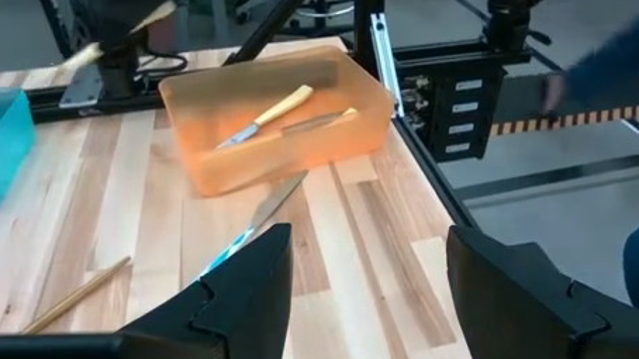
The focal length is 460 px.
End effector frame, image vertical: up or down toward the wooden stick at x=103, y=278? down
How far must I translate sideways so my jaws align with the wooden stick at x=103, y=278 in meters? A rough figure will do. left: 0.22 meters
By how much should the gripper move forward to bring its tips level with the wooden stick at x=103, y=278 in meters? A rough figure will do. around 0.26 meters
